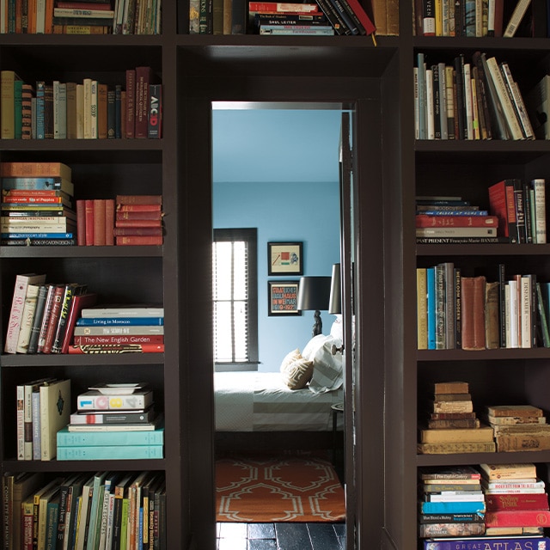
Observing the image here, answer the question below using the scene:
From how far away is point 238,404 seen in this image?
13.1 ft

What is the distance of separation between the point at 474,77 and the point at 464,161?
0.32 meters

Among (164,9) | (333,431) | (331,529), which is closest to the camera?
(164,9)

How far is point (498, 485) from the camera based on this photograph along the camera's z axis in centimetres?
201

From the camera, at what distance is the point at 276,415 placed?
12.9ft

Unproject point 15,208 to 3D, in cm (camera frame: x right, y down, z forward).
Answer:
(-89, -23, 192)

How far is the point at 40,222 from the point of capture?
192 centimetres

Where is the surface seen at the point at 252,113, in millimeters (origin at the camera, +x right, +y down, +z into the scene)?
(-167, -1185, 4098)

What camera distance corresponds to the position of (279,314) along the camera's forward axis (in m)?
6.39

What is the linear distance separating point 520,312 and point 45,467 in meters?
1.73

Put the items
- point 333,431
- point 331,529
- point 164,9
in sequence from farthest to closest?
point 333,431
point 331,529
point 164,9

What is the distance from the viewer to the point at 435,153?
1995mm

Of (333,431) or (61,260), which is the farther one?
(333,431)

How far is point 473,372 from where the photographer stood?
226cm

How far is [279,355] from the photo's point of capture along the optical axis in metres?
6.42

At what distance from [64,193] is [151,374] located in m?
0.77

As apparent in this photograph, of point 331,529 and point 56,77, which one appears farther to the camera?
point 331,529

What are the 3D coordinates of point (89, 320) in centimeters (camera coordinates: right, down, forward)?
(-65, 16, 195)

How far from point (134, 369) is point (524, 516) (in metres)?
1.54

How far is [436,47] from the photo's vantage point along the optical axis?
1949mm

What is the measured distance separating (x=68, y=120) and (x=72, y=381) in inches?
39.0

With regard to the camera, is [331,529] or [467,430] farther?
[331,529]

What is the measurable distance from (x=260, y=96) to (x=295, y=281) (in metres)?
4.25
